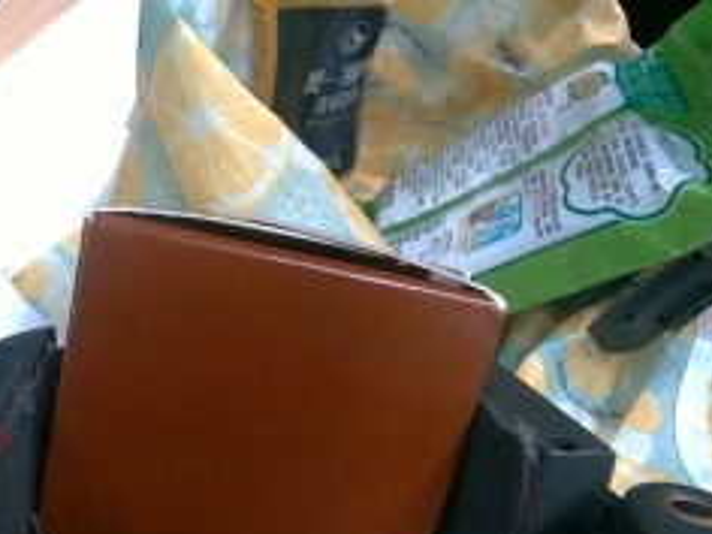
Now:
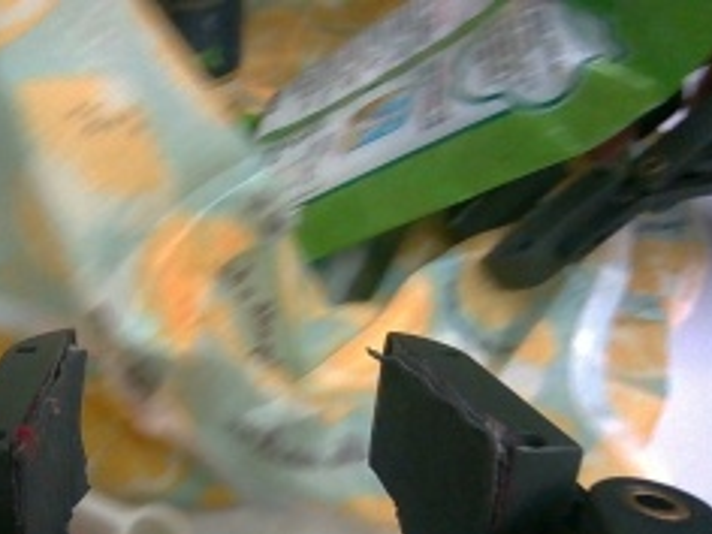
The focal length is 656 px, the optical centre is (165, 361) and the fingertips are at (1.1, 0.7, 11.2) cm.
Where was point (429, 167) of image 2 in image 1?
[544, 266]
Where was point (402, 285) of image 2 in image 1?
[519, 366]
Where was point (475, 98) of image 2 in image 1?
[584, 210]
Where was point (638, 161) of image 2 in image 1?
out of view
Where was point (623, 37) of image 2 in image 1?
out of view
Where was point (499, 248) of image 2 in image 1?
[603, 325]
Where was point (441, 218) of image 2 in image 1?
[554, 302]
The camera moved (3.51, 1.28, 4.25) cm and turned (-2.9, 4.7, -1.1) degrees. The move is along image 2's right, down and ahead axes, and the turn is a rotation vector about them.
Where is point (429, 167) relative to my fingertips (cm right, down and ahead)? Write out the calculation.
Same point in image 1: (544, 266)
Lens distortion: small
With the camera's turn undone = (544, 266) rotated by (2.9, -4.7, 1.1) degrees = (480, 243)
Shift in y = 243 - 167 = 76 px
Pixels from centre = 243 - 361 = -118 px
Depth = (focal length * move down - pixels from centre * move ahead) / shift = (656 * 1.28 - (-118) * 4.25) / 76 = (839.68 - (-501.5)) / 76 = 1341.18 / 76 = 17.6 cm
Right of the camera = (x - centre x) * depth / focal length = (429 - 165) * 17.6 / 656 = 7.1 cm
Down from the camera = (y - centre y) * depth / focal length = (167 - 361) * 17.6 / 656 = -5.2 cm
From the fingertips = (right, down, depth) - fingertips = (7.1, -5.2, 17.6) - (1.1, 0.7, 11.2) = (6.0, -5.9, 6.4) cm
Would the fingertips close on that exact spot? no
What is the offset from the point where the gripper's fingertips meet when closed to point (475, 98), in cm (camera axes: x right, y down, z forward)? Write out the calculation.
Same point in image 1: (584, 210)
Lens distortion: small
With the camera's turn undone = (584, 210) rotated by (2.9, -4.7, 1.1) degrees = (519, 190)
Shift in y = 190 - 98 = 92 px
Pixels from centre = 190 - 361 = -171 px
Depth = (focal length * move down - pixels from centre * move ahead) / shift = (656 * 1.28 - (-171) * 4.25) / 92 = (839.68 - (-726.75)) / 92 = 1566.43 / 92 = 17.0 cm
Right of the camera = (x - centre x) * depth / focal length = (475 - 165) * 17.0 / 656 = 8.0 cm
Down from the camera = (y - centre y) * depth / focal length = (98 - 361) * 17.0 / 656 = -6.8 cm
From the fingertips = (right, down, depth) - fingertips = (8.0, -6.8, 17.0) - (1.1, 0.7, 11.2) = (6.9, -7.5, 5.8) cm
Would the fingertips close on that exact spot? no
